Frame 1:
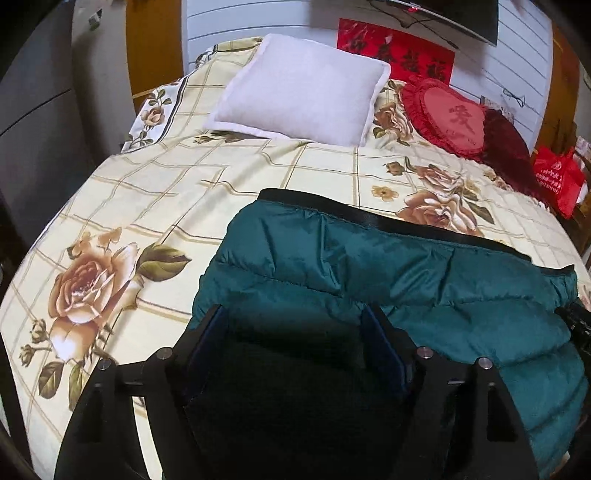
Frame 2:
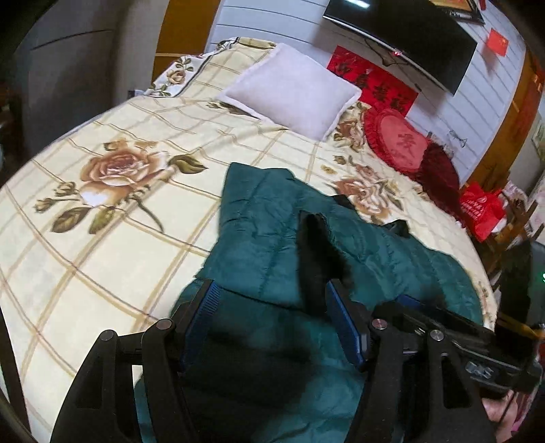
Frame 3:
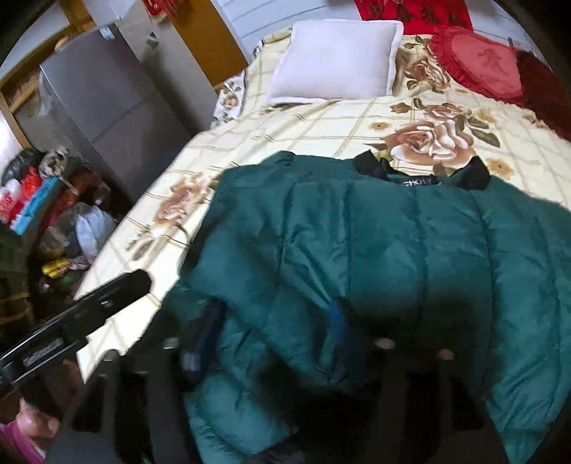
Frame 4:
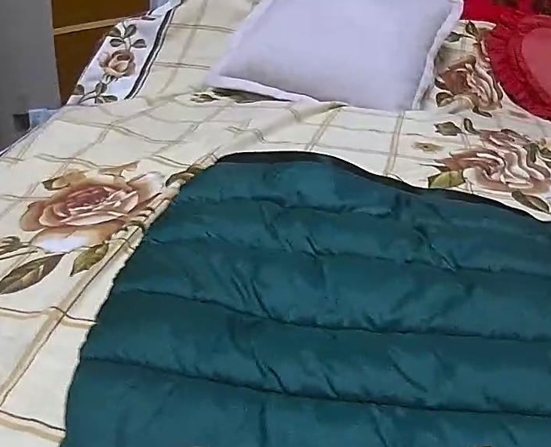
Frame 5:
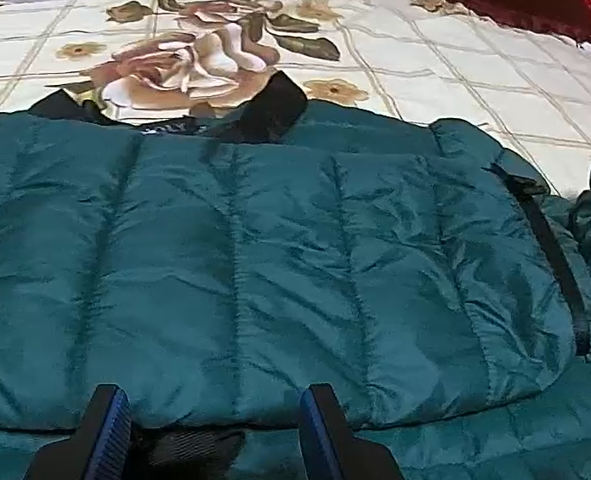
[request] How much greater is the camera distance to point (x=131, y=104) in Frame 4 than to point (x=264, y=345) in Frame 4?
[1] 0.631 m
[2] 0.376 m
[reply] [1]
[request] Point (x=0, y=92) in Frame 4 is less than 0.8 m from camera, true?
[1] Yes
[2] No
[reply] [2]
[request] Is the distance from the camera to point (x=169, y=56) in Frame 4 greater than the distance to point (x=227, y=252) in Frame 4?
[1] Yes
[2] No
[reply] [1]
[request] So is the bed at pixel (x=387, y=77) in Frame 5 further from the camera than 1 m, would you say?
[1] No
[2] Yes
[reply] [1]
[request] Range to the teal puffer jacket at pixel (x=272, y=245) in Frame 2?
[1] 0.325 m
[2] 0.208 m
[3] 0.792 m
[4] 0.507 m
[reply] [2]
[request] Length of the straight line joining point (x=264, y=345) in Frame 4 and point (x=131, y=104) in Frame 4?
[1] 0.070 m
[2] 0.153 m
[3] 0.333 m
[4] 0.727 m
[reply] [4]
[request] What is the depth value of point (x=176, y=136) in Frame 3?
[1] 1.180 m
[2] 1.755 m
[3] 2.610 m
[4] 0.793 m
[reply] [1]
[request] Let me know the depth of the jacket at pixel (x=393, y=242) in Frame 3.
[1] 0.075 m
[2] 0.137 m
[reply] [2]
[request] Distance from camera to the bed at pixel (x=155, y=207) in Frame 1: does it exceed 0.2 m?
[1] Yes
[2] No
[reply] [1]
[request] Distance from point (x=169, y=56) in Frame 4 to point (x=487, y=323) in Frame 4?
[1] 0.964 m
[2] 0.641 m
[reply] [1]
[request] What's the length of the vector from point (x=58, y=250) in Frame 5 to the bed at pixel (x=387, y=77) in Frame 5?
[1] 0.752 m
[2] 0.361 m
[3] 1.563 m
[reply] [2]
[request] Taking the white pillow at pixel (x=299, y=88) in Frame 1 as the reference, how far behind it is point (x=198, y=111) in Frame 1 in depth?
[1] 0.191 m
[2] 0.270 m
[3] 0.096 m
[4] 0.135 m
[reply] [3]
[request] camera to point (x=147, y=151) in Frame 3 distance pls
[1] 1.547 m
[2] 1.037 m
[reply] [2]
